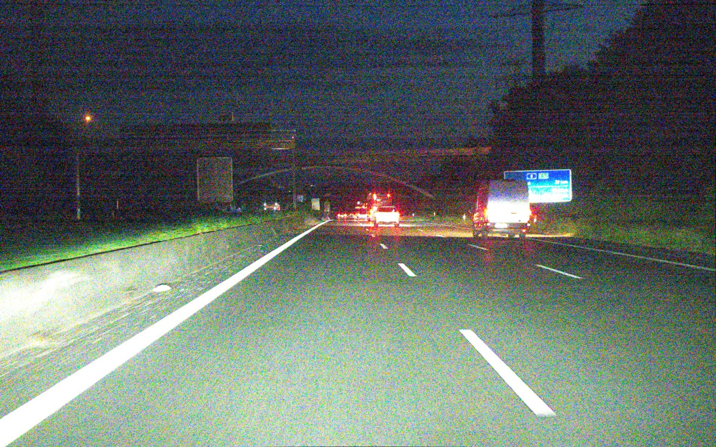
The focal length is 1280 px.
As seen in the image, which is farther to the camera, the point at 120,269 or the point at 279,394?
the point at 120,269

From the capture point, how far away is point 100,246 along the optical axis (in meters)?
17.8

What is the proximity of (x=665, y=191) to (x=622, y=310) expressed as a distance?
52.6 metres

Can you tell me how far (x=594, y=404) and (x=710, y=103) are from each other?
2526 inches

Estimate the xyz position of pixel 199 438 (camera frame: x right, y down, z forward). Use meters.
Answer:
(-1.01, 1.41, 8.27)

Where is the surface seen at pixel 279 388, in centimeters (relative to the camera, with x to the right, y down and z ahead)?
(-63, 139, 1054)

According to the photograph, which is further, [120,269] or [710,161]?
[710,161]

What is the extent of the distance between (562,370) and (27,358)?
513cm

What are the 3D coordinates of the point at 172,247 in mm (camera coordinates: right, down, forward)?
(-3471, 548, 24247)

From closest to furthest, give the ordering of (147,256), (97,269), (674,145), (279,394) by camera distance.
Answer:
(279,394) → (97,269) → (147,256) → (674,145)

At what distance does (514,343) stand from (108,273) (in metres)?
6.53

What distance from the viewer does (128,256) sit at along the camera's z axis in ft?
64.2

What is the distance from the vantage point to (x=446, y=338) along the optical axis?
1463 cm

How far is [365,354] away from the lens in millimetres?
12924

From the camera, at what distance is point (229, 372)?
37.7ft

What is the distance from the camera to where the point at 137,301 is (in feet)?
62.7

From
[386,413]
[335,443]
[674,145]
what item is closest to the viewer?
[335,443]

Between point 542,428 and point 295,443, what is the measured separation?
1.70 m

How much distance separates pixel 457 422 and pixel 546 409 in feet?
3.00

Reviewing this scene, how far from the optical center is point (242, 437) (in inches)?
328

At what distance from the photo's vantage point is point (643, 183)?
75.2 m

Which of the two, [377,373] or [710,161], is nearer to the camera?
[377,373]

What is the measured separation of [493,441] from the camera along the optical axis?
8.26 meters
